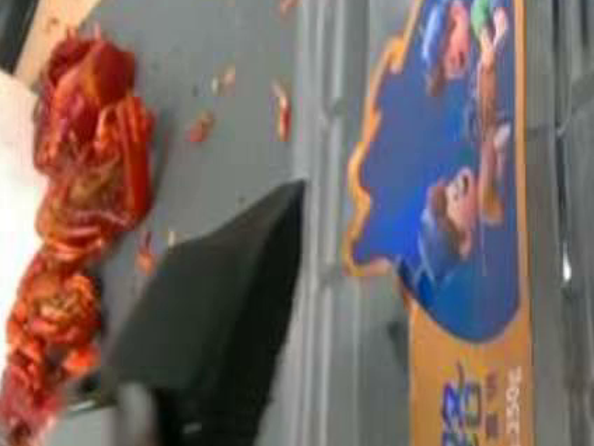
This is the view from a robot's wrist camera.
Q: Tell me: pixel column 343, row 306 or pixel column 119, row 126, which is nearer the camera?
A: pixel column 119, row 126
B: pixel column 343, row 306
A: B: pixel column 343, row 306
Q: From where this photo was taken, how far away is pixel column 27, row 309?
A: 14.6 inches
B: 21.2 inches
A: A: 14.6 inches
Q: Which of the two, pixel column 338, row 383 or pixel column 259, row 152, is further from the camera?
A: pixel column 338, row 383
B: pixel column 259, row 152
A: B: pixel column 259, row 152
